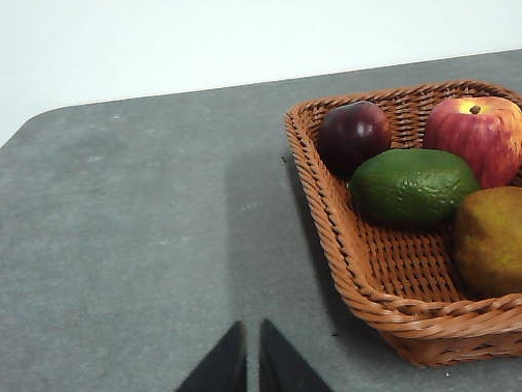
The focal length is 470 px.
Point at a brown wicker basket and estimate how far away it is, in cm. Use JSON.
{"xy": [402, 303], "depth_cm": 21.6}
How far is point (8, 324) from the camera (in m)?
0.31
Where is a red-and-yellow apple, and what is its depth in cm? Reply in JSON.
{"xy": [473, 136], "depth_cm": 32.8}
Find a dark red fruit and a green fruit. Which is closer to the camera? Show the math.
Dark red fruit: at (354, 134), depth ≈ 37.7 cm
Green fruit: at (413, 186), depth ≈ 31.0 cm
Depths: 31.0 < 37.7
Closer: green fruit
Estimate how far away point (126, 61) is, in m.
0.67
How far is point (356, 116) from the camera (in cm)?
38.1
